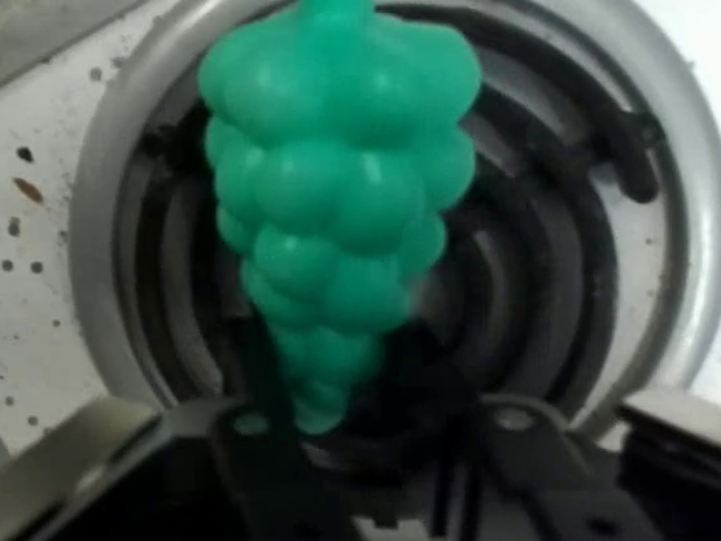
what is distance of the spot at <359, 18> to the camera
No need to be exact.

Roughly 142 mm

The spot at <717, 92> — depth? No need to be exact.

Roughly 215 mm

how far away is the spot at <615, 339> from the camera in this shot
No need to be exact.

Roughly 216 mm

